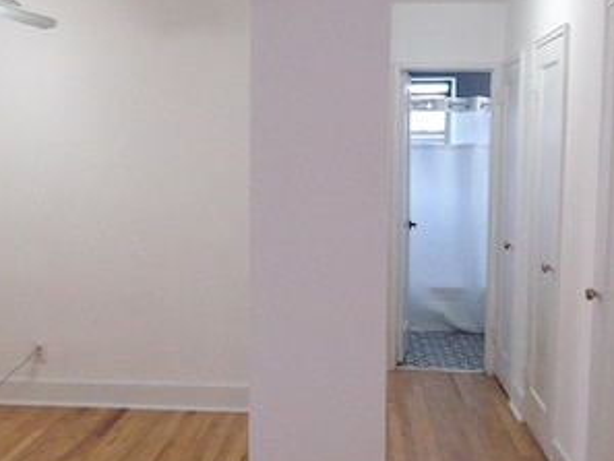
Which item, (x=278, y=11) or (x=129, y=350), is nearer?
(x=278, y=11)

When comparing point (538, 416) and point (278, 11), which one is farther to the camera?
point (538, 416)

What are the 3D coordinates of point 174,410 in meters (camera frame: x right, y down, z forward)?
(-0.80, 1.07, 4.12)

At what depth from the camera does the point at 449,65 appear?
4717 millimetres

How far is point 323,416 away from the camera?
218 centimetres

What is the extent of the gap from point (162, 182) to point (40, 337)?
1.22m

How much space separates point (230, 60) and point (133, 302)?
5.04 feet

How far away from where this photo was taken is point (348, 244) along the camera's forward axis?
2118mm

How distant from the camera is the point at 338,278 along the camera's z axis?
2.13 m

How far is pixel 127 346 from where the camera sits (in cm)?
414

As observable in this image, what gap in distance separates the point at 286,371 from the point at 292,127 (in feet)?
2.46

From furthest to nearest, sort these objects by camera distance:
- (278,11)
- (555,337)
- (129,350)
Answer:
(129,350) → (555,337) → (278,11)

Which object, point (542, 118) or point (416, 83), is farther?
point (416, 83)

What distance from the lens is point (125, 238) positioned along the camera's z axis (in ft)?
13.4

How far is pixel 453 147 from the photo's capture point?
228 inches

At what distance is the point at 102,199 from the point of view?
159 inches

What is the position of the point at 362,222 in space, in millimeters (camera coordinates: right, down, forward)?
(161, -26, 2109)

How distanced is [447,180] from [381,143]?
3919 mm

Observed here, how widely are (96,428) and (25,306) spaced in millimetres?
890

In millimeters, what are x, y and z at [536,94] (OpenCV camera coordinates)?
(1229, -741, 3898)

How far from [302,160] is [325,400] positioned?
2.43ft

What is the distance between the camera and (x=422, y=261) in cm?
596

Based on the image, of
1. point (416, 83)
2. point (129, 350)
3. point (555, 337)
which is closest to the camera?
point (555, 337)
